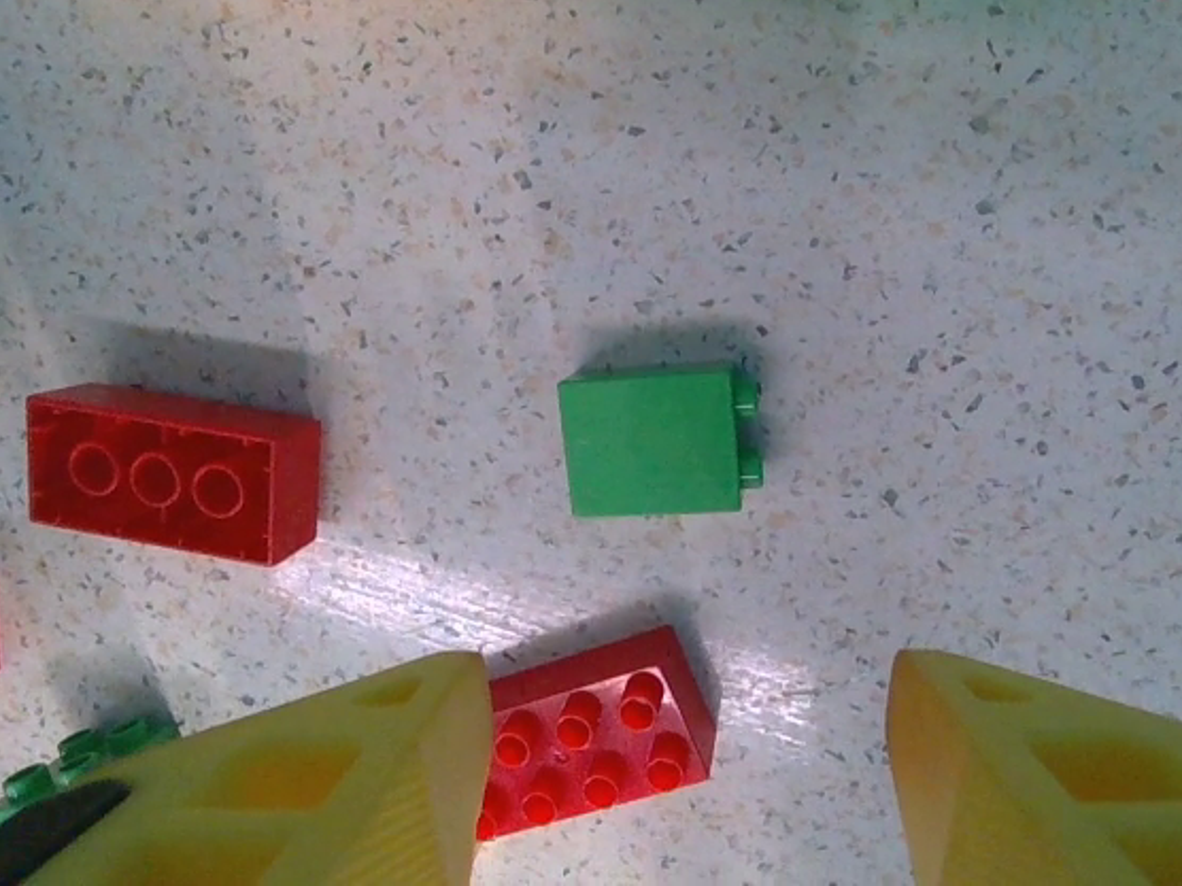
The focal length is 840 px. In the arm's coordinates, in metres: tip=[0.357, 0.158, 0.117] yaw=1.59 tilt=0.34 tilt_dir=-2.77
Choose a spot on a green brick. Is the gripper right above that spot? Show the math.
Green brick: at (651, 434)
Going straight down, the gripper lands at: (735, 485)
Gap right in the image ≈ -0.018 m
Gap up in the image ≈ 0.011 m
Image right, in the arm's axes = (cos(yaw), sin(yaw)) = (cos(1.59), sin(1.59)) = (-0.019, 1.000)
Image up, in the arm's axes = (-sin(yaw), cos(yaw)) = (-1.000, -0.019)
Move = gap right × image right + gap up × image up = -0.018 × (-0.019, 1.000) + 0.011 × (-1.000, -0.019) = (-0.011, -0.018) m
New position = tip + move = (0.357, 0.158) + (-0.011, -0.018) = (0.346, 0.140) m
Distance to move = √((-0.011)² + (-0.018)²) = 0.021 m
Lined up (within 0.02 m)? 0.021 ≥ 0.02, so no
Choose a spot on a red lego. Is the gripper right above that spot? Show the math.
Red lego: at (164, 470)
Going straight down, the gripper lands at: (735, 485)
Gap right in the image ≈ -0.133 m
Gap up in the image ≈ 0.002 m
Image right, in the arm's axes = (cos(yaw), sin(yaw)) = (cos(1.59), sin(1.59)) = (-0.019, 1.000)
Image up, in the arm's axes = (-sin(yaw), cos(yaw)) = (-1.000, -0.019)
Move = gap right × image right + gap up × image up = -0.133 × (-0.019, 1.000) + 0.002 × (-1.000, -0.019) = (0.001, -0.133) m
New position = tip + move = (0.357, 0.158) + (0.001, -0.133) = (0.358, 0.025) m
Distance to move = √(0.001² + (-0.133)²) = 0.133 m
Lined up (within 0.02 m)? 0.133 ≥ 0.02, so no
